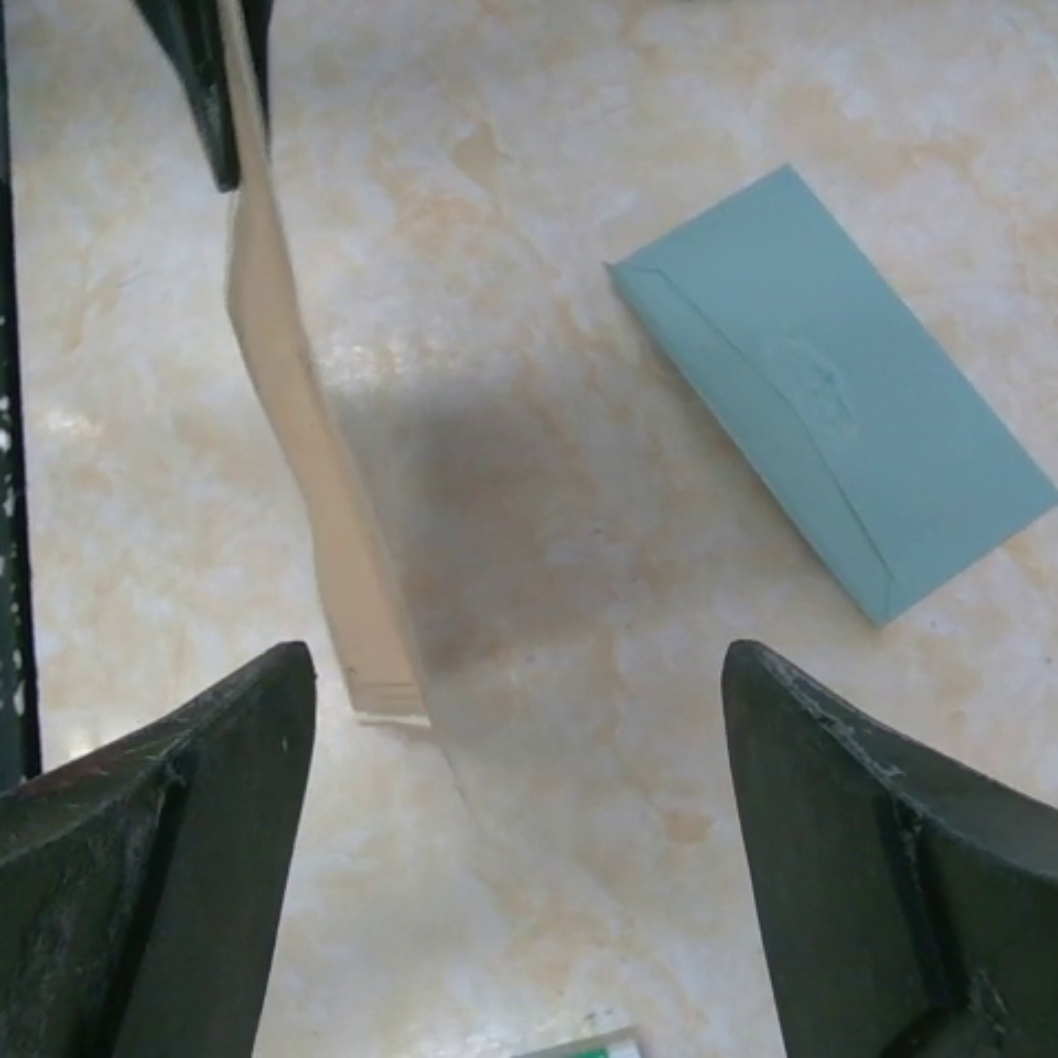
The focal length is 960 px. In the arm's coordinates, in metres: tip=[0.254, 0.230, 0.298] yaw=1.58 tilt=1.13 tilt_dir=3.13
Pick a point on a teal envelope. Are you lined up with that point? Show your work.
Teal envelope: at (895, 468)
Spot straight below the gripper: (501, 750)
Offset right in the image ≈ 0.188 m
Offset up in the image ≈ 0.132 m
Image right, in the arm's axes = (cos(yaw), sin(yaw)) = (cos(1.58), sin(1.58)) = (-0.009, 1.000)
Image up, in the arm's axes = (-sin(yaw), cos(yaw)) = (-1.000, -0.009)
Move = offset right · image right + offset up · image up = 0.188 · (-0.009, 1.000) + 0.132 · (-1.000, -0.009) = (-0.134, 0.187) m
New position = tip + move = (0.254, 0.230) + (-0.134, 0.187) = (0.120, 0.417) m
Distance to move = √((-0.134)² + 0.187²) = 0.230 m
Lined up (within 0.02 m)? 0.230 ≥ 0.02, so no
